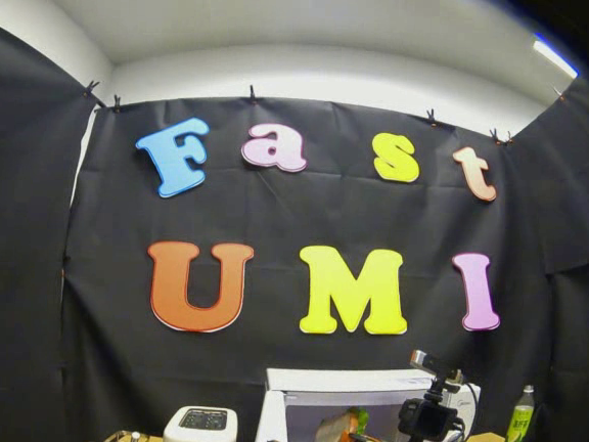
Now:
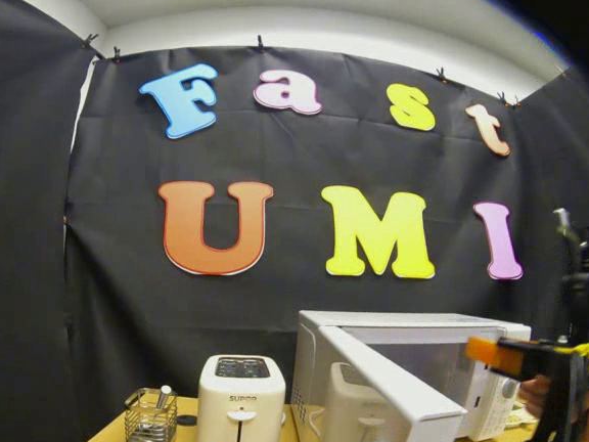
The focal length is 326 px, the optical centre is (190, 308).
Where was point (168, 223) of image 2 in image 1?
[155, 282]
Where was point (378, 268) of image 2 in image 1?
[350, 326]
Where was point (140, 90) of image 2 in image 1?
[136, 145]
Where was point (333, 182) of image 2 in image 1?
[312, 242]
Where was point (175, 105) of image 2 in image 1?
[167, 163]
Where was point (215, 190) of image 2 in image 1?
[199, 251]
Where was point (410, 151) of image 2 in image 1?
[391, 205]
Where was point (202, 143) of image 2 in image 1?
[191, 203]
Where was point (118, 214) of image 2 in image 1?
[111, 269]
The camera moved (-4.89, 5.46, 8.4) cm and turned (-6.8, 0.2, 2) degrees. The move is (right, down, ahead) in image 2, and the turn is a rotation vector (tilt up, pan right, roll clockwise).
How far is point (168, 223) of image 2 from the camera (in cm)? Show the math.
In image 1: (155, 282)
Lens distortion: too large to triangulate
Depth by eye ≈ 82.3 cm
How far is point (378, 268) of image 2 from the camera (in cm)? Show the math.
In image 1: (350, 326)
Lens distortion: too large to triangulate
Depth by eye ≈ 76.0 cm
